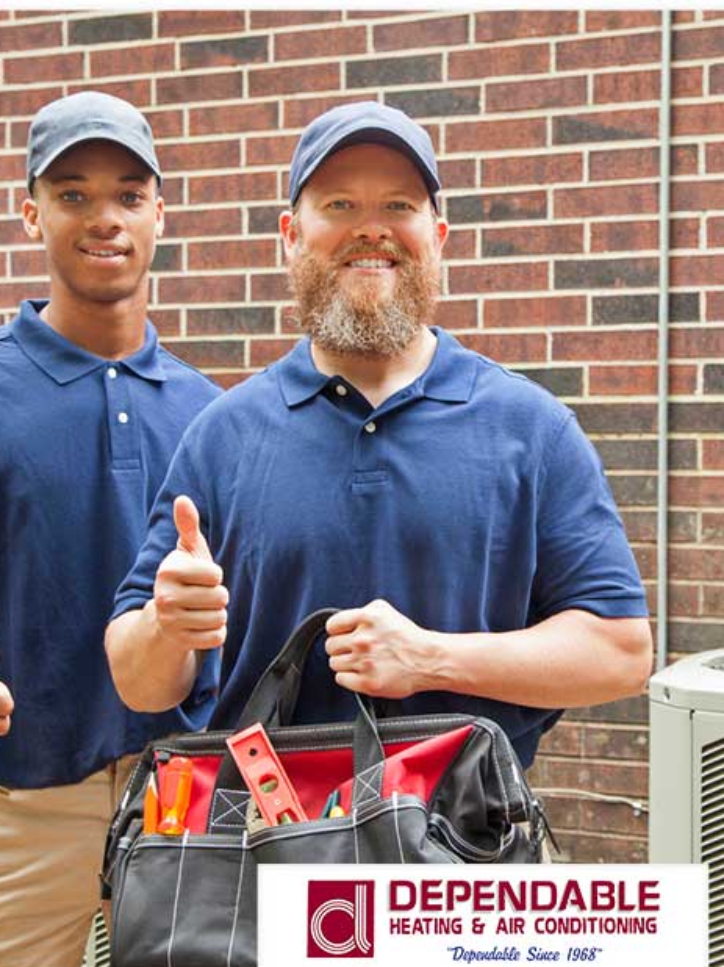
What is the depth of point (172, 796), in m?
1.527
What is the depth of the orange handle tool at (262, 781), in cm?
149.2
